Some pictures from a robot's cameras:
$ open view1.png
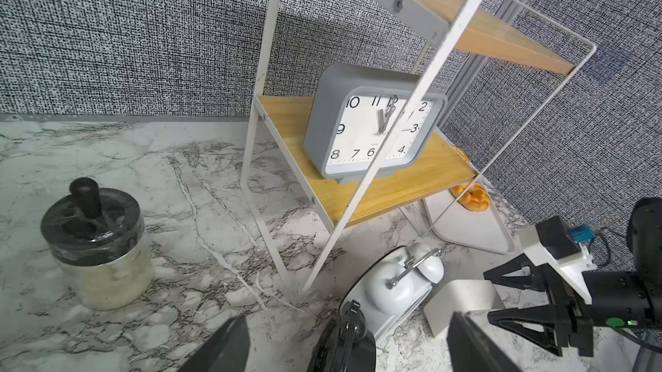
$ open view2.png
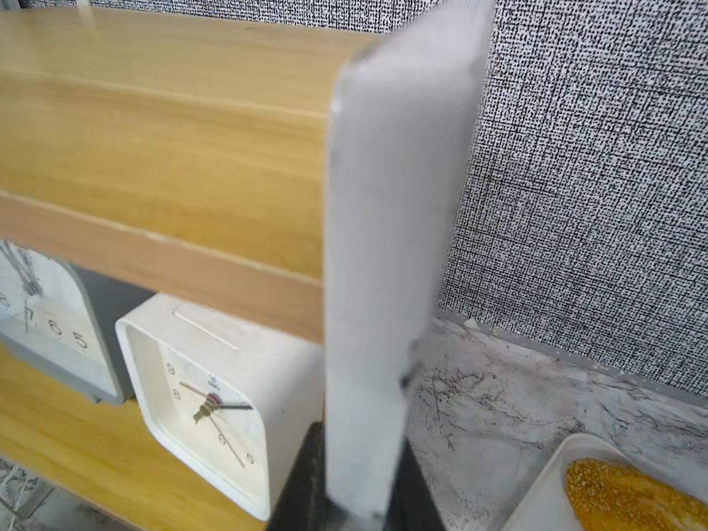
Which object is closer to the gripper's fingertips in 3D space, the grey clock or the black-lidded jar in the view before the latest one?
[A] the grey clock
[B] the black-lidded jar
[A] the grey clock
